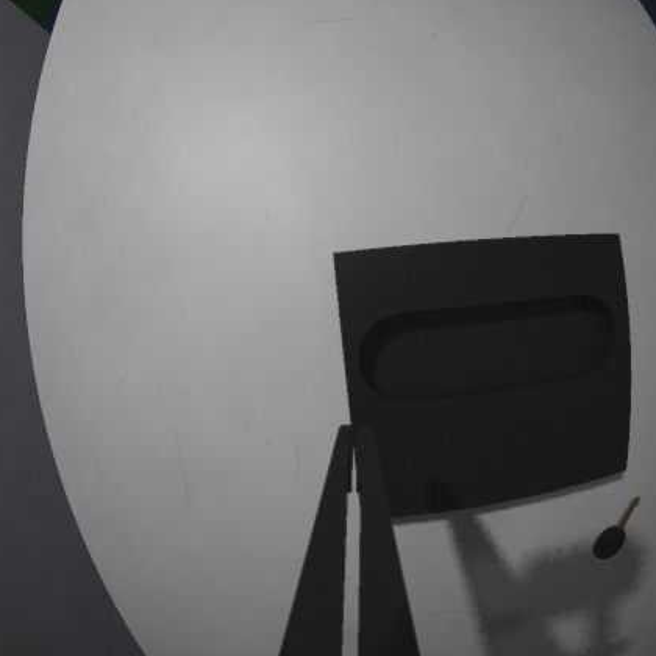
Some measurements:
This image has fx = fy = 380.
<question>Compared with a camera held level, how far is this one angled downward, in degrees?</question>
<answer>around 83 deg</answer>
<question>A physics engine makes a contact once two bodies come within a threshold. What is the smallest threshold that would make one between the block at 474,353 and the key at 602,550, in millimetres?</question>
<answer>around 42 millimeters</answer>
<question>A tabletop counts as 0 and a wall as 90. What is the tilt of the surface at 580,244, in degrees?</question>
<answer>around 0 deg</answer>
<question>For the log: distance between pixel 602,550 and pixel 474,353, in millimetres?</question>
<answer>around 163 millimeters</answer>
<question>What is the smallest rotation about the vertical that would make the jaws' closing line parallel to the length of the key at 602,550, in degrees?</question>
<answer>around 83 deg</answer>
